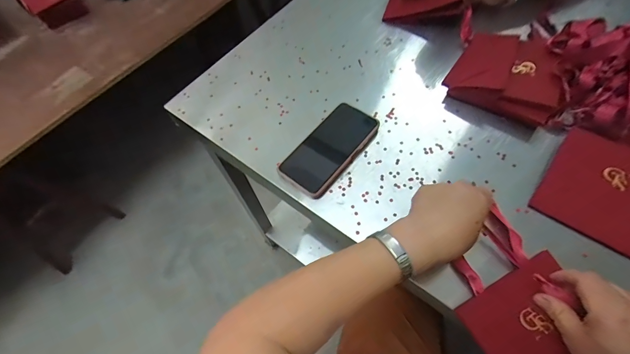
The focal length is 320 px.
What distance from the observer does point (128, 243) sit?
1.39 m

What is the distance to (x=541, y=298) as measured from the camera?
1.161 feet

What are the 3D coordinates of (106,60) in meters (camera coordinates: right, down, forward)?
(-0.690, -0.383, 1.046)

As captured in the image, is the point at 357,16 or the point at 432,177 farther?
the point at 357,16

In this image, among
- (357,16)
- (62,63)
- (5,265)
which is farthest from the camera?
(5,265)

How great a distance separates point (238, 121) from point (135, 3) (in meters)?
1.05

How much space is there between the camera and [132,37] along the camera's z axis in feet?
3.60

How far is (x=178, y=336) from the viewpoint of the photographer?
46.59 inches

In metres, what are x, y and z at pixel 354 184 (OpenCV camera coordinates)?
(0.056, 0.011, 0.454)

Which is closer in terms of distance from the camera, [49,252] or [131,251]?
[49,252]

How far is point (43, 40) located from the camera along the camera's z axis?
1.12 m

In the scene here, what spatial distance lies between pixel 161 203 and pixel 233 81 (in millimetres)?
1055

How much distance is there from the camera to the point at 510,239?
38.8 cm

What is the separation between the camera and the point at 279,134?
0.51 meters

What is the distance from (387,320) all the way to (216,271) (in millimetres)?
856

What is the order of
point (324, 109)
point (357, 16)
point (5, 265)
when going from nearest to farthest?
point (324, 109), point (357, 16), point (5, 265)

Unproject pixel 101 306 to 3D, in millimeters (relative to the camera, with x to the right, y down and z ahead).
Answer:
(-894, 543, 1317)

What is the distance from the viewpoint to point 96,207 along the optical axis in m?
1.30

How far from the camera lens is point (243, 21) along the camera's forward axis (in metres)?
1.37

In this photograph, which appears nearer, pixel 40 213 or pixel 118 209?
pixel 40 213

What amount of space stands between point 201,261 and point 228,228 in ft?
0.53

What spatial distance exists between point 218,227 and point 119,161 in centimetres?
52.3

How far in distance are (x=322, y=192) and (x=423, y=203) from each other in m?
0.15
